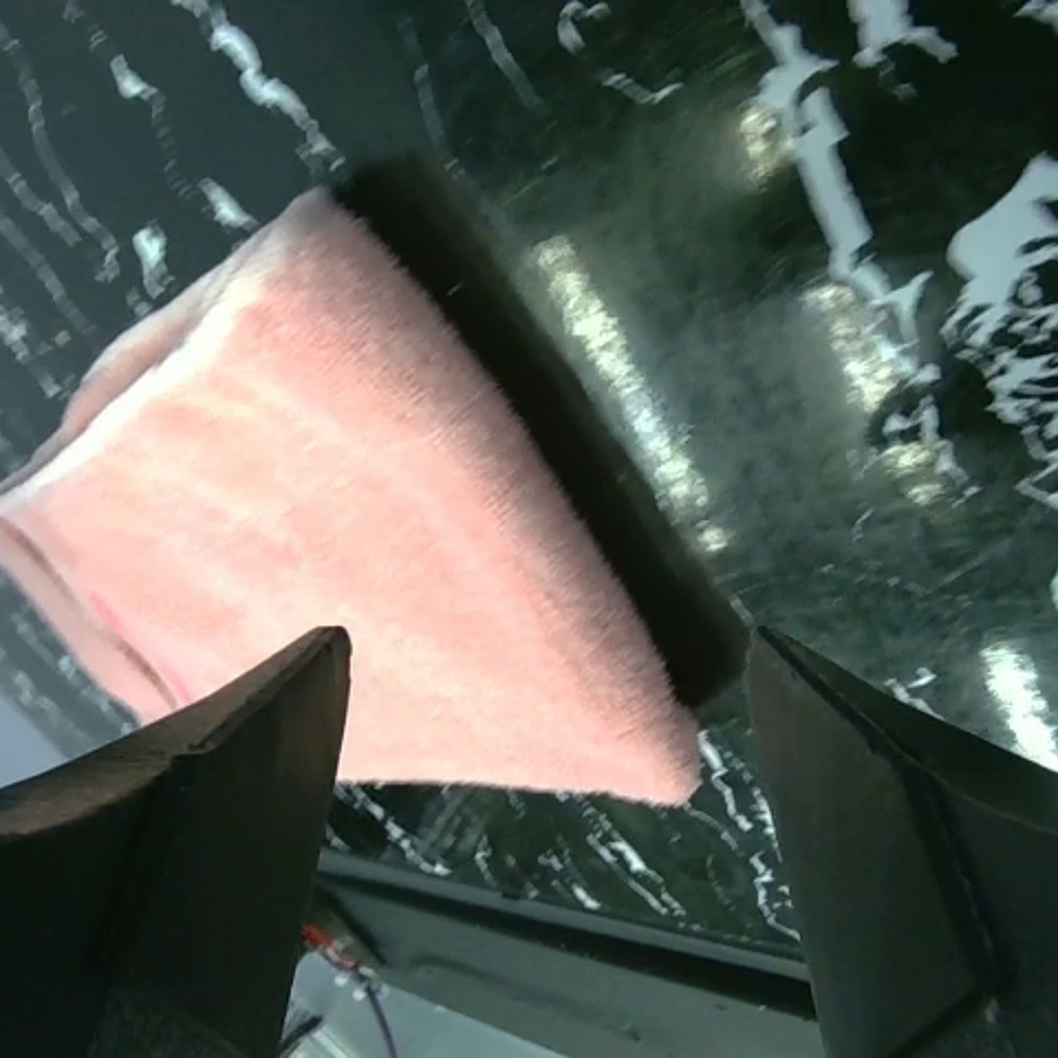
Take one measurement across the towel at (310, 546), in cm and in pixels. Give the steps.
True size ~ 18.0 cm
Endpoints: (128, 333), (518, 789)
Size in pixels = sqrt((518 - 128)**2 + (789 - 333)**2) = 600 px
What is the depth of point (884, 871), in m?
0.089
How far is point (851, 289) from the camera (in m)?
0.142
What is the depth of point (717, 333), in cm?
16.1
